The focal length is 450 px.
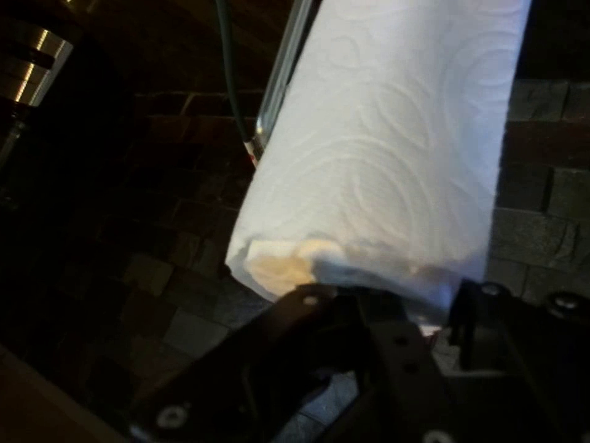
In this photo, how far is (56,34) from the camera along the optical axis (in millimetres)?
748

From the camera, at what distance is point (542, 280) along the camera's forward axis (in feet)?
1.26

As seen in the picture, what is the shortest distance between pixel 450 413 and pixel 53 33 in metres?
0.85

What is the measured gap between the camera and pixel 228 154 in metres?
0.70

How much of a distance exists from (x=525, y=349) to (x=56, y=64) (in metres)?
0.84

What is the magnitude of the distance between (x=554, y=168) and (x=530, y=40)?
12.3 centimetres

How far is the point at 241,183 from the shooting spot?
25.96 inches

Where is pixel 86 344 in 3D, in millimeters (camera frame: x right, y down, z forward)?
(-309, 184, 693)

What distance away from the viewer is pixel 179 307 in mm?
621

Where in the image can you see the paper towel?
[388,141]

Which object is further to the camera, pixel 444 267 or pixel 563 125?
pixel 563 125

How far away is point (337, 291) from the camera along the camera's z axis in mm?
130

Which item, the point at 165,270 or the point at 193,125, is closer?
the point at 165,270

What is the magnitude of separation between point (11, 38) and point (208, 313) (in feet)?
1.81

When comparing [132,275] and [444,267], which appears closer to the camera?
[444,267]

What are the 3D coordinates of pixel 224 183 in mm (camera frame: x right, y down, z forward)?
(-104, -56, 678)

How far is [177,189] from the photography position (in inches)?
28.74

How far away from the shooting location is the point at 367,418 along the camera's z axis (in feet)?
0.27
